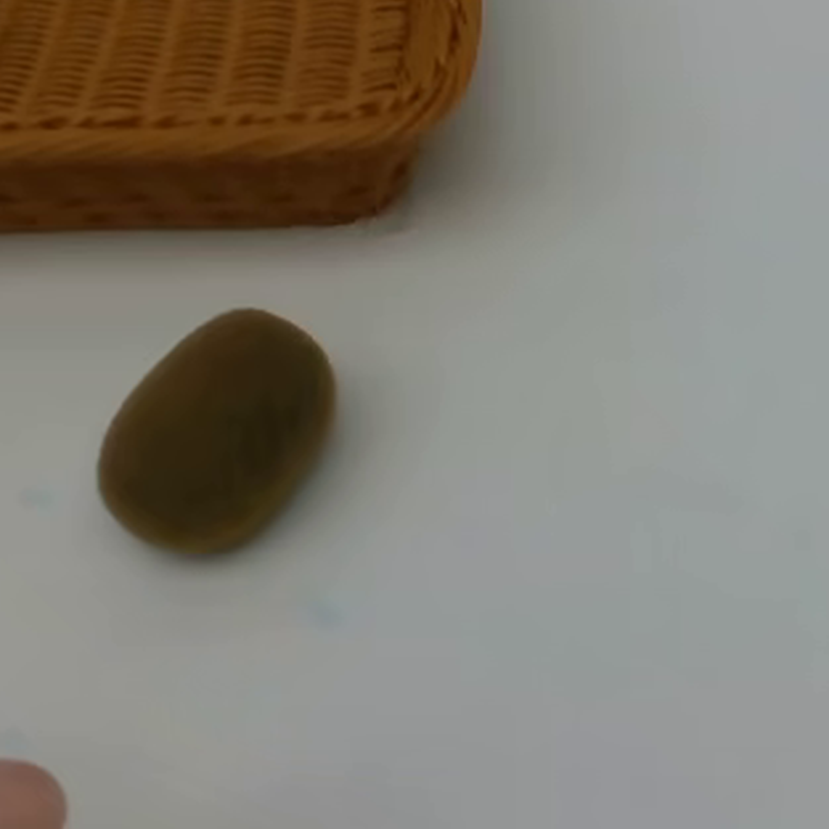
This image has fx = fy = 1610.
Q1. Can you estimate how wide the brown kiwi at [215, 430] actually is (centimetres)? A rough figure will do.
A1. 8 centimetres

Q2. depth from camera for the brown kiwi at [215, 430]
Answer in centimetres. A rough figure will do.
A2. 46 centimetres

